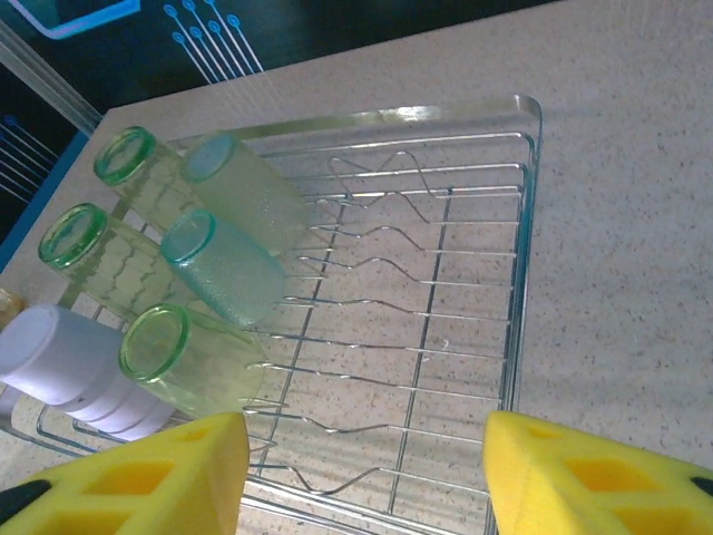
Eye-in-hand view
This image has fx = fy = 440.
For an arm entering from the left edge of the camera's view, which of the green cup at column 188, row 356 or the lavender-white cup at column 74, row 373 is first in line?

the lavender-white cup

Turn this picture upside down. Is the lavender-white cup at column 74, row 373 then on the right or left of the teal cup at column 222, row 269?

right

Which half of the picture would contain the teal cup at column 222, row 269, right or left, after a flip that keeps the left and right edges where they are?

left

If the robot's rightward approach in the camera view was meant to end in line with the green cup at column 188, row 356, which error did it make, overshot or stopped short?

overshot

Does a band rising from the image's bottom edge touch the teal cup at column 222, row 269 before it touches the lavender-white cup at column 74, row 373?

no

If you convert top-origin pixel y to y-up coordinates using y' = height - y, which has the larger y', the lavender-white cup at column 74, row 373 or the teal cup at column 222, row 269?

the teal cup

